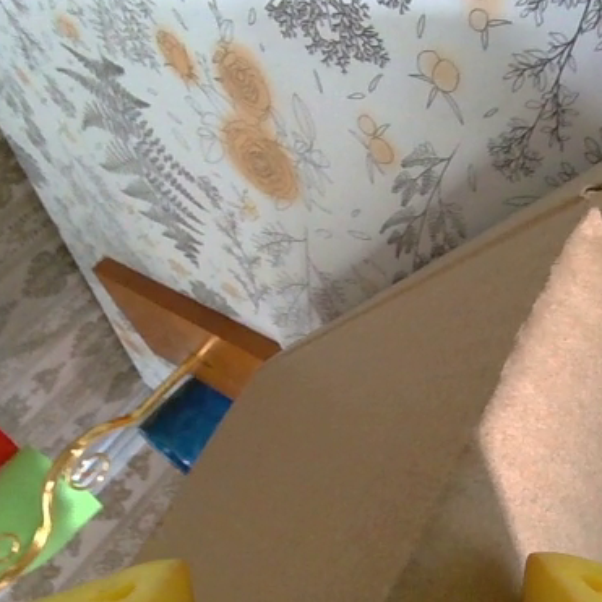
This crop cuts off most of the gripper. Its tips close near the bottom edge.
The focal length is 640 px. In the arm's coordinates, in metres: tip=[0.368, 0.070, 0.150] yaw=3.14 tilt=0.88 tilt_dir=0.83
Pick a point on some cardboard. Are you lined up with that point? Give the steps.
Cardboard: at (528, 398)
Where the gripper would land if it went straight down: (447, 467)
Gap right in the picture: about 0.004 m
Gap up in the picture: about -0.001 m
Picture right, in the arm's axes = (cos(yaw), sin(yaw)) = (cos(3.14), sin(3.14)) = (-1.000, 0.002)
Picture up, in the arm's axes = (-sin(yaw), cos(yaw)) = (-0.002, -1.000)
Move = gap right * picture right + gap up * picture up = 0.004 * (-1.000, 0.002) + (-0.001) * (-0.002, -1.000) = (-0.004, 0.001) m
Target = tip + move = (0.368, 0.070) + (-0.004, 0.001) = (0.364, 0.071) m
Distance to move = sqrt((-0.004)^2 + 0.001^2) = 0.004 m
Lined up (within 0.02 m)? 0.004 < 0.02, so yes
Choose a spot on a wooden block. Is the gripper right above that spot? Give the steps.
Wooden block: at (174, 325)
Where the gripper would land if it went straight down: (447, 467)
Gap right in the picture: about -0.272 m
Gap up in the picture: about -0.337 m (as if seen from straight overhead; perspective puts the point's pixel above the landing spot)
Picture right, in the arm's axes = (cos(yaw), sin(yaw)) = (cos(3.14), sin(3.14)) = (-1.000, 0.002)
Picture up, in the arm's axes = (-sin(yaw), cos(yaw)) = (-0.002, -1.000)
Move = gap right * picture right + gap up * picture up = -0.272 * (-1.000, 0.002) + (-0.337) * (-0.002, -1.000) = (0.273, 0.336) m
Target = tip + move = (0.368, 0.070) + (0.273, 0.336) = (0.641, 0.406) m
Distance to move = sqrt(0.273^2 + 0.336^2) = 0.433 m
Lined up (within 0.02 m)? 0.433 >= 0.02, so no
